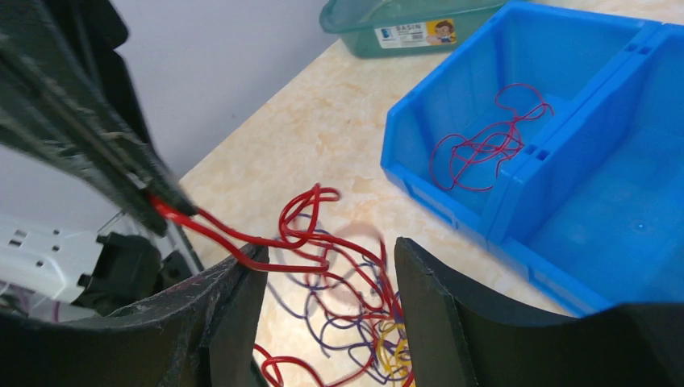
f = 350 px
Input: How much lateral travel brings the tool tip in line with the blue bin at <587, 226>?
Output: right 245 millimetres
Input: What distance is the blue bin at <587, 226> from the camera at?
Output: approximately 339 millimetres
